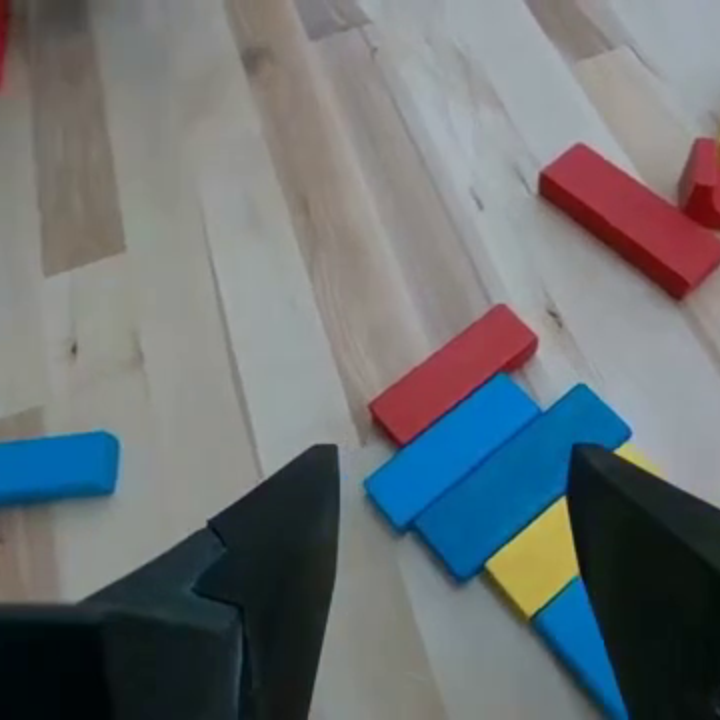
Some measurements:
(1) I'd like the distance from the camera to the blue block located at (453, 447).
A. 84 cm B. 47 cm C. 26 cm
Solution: C
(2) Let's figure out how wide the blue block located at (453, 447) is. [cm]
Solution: 2 cm
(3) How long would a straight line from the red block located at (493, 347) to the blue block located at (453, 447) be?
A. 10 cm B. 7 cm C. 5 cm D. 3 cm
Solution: C
